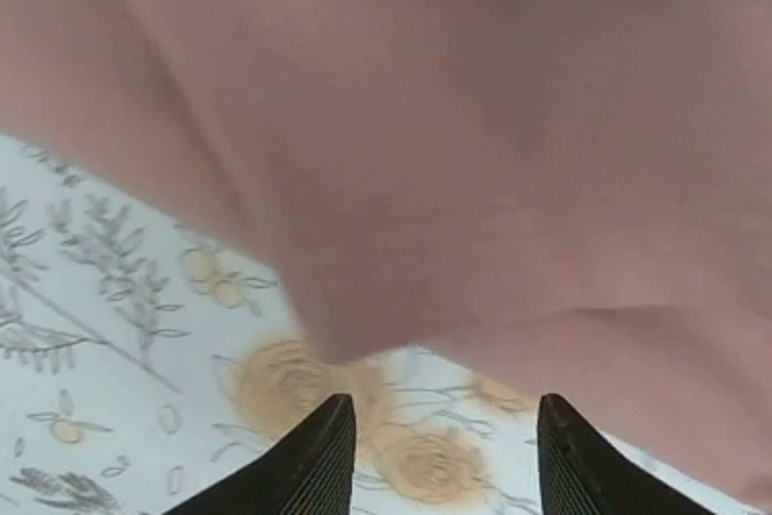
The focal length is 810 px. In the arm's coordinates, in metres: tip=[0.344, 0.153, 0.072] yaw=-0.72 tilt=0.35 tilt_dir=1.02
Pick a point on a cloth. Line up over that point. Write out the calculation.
Cloth: pixel (690, 114)
Going straight down, the gripper lands at: (452, 344)
Offset right in the image ≈ 0.045 m
Offset up in the image ≈ 0.045 m
Image right, in the arm's axes = (cos(yaw), sin(yaw)) = (cos(-0.72), sin(-0.72)) = (0.752, -0.659)
Image up, in the arm's axes = (-sin(yaw), cos(yaw)) = (0.659, 0.752)
Move = offset right * image right + offset up * image up = 0.045 * (0.752, -0.659) + 0.045 * (0.659, 0.752) = (0.063, 0.004) m
New position = tip + move = (0.344, 0.153) + (0.063, 0.004) = (0.407, 0.157) m
Distance to move = sqrt(0.063^2 + 0.004^2) = 0.063 m
Lined up before moving (within 0.02 m)? 0.063 >= 0.02, so no
